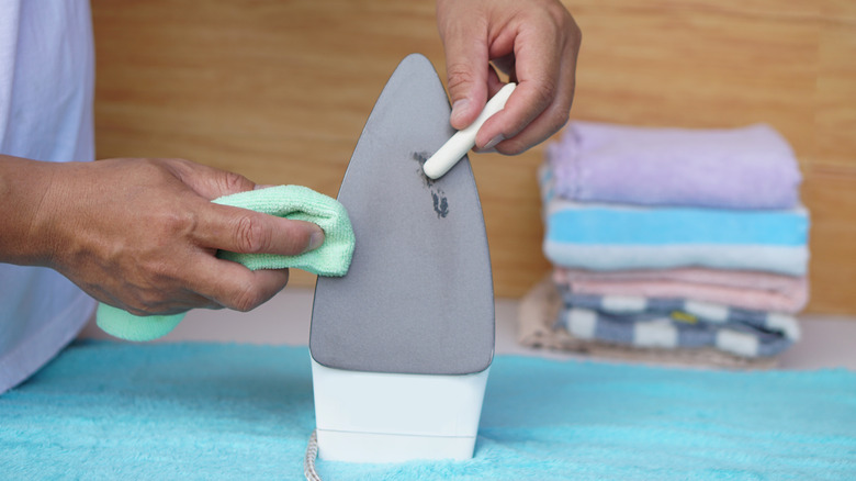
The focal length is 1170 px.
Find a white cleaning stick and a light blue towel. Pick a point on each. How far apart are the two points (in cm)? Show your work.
White cleaning stick: at (464, 137), depth ≈ 77.8 cm
Light blue towel: at (673, 236), depth ≈ 102.0 cm
Gap in the image plane ≈ 20.0 cm
Depth gap = 102.0 - 77.8 = 24.2 cm
Distance = √(gap in the image plane² + depth gap²) = √(20.0² + 24.2²) = 31.4 cm
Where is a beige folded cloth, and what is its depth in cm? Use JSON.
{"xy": [559, 338], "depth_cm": 108.4}
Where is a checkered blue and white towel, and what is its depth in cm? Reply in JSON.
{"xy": [677, 325], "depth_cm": 105.3}
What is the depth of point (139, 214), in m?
0.733
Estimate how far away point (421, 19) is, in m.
1.150
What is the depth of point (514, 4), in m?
0.839
